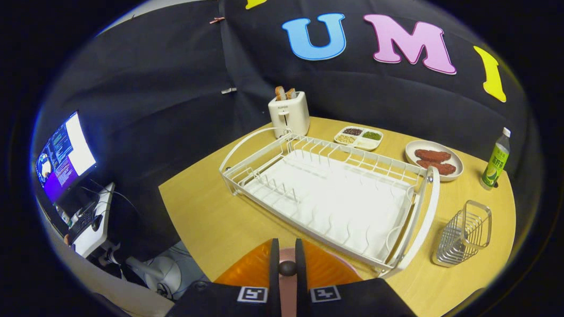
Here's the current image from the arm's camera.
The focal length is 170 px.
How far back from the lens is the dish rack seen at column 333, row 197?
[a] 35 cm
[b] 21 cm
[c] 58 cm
a

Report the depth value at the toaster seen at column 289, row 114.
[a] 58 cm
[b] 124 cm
a

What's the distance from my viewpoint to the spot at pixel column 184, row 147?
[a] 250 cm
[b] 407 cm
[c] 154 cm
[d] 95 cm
d

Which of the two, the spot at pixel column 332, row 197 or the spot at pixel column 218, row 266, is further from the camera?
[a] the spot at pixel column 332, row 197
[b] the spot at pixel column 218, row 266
a

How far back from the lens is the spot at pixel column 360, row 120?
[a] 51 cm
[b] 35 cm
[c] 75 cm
c

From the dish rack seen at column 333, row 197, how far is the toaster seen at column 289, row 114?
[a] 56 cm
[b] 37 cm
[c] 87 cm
b

